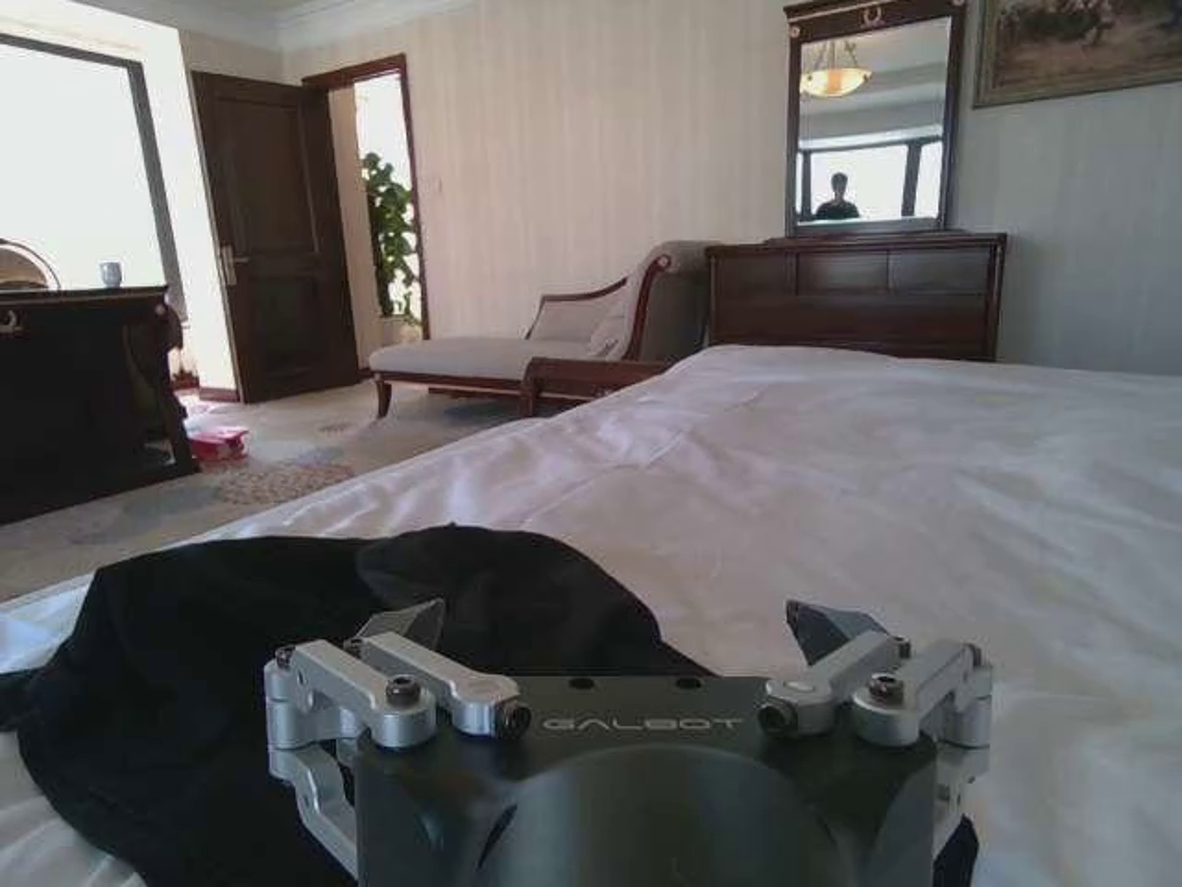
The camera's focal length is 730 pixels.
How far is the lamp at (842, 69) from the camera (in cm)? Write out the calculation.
Physical span: about 23.3 cm
Edges: (811, 69), (867, 69)
Apparent span = 867 - 811 = 56 px
Depth = focal length * physical span / apparent span = 730 * 23.3 / 56 = 303.7 cm
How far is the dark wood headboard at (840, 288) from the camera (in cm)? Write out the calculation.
Physical span: about 112.8 cm
Edges: (712, 282), (999, 297)
Apparent span = sqrt((999 - 712)^2 + (297 - 282)^2) = 287 px
Depth = focal length * physical span / apparent span = 730 * 112.8 / 287 = 286.9 cm
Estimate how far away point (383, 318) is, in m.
5.258
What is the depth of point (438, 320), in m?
4.716
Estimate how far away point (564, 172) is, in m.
4.000
